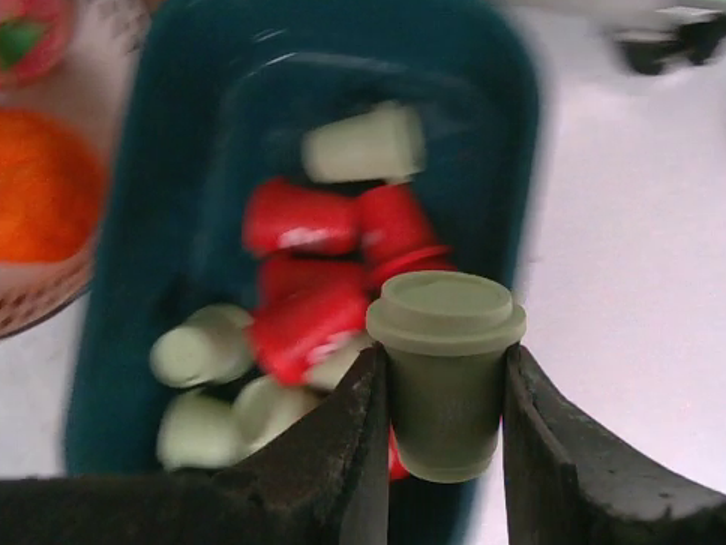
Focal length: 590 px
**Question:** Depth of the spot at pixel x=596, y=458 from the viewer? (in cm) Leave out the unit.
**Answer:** 7.6

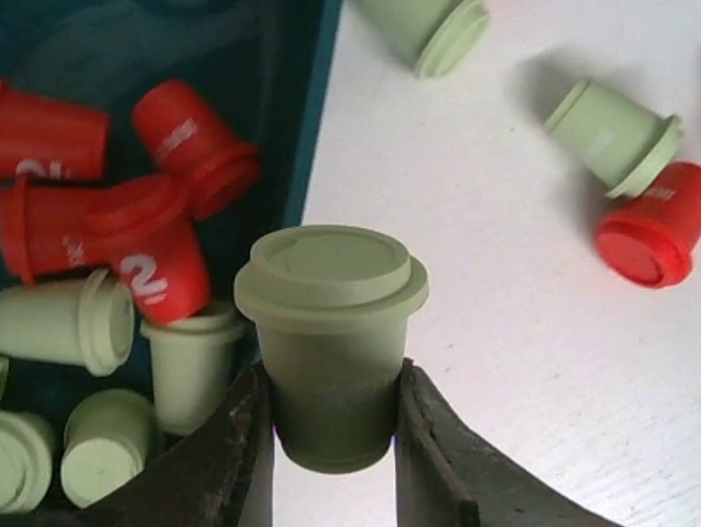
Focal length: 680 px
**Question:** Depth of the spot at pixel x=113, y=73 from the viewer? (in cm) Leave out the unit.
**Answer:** 24.8

